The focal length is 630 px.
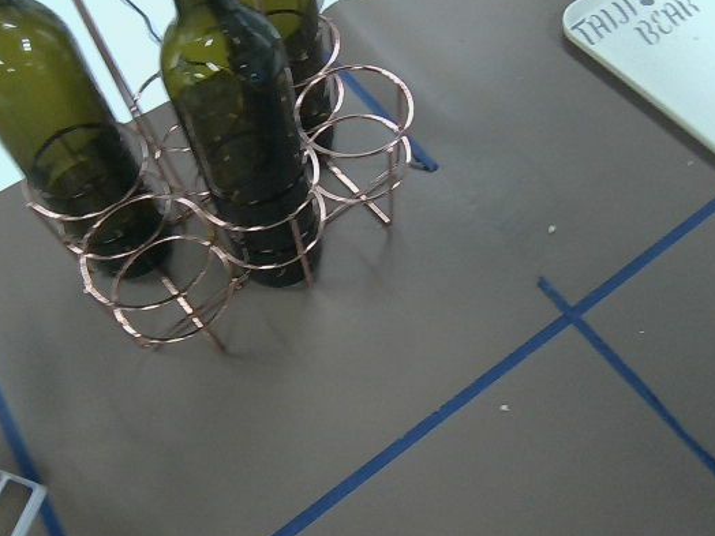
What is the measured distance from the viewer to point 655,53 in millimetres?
625

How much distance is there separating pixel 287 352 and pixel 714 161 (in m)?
0.414

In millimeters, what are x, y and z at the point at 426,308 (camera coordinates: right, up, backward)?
(55, -33, -510)

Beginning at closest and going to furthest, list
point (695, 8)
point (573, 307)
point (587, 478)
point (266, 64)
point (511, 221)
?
point (266, 64) < point (587, 478) < point (573, 307) < point (511, 221) < point (695, 8)

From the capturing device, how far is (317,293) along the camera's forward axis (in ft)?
1.702

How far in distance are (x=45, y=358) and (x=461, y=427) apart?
327mm

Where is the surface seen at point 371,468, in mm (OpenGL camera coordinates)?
(10, -144, -456)

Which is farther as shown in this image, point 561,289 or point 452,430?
point 561,289

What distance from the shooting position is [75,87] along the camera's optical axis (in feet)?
1.268

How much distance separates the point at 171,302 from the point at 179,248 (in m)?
0.049

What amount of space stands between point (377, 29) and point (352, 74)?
0.067m

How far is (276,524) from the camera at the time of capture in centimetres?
44.1

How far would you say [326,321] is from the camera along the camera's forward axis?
0.508 m

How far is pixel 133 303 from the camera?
1.703 feet

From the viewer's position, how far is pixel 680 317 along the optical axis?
1.644ft

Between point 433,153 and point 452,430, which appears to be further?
point 433,153

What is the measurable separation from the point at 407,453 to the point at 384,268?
0.151 m

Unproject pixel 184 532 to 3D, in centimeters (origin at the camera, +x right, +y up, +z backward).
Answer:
(-12.0, -18.4, -44.0)

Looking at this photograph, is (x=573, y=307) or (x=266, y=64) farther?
(x=573, y=307)

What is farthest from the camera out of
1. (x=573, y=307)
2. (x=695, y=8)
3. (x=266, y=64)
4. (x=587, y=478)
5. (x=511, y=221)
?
(x=695, y=8)

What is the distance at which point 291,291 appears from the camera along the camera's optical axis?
1.708 ft

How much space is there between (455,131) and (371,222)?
0.410 feet

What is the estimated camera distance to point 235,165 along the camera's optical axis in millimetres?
392
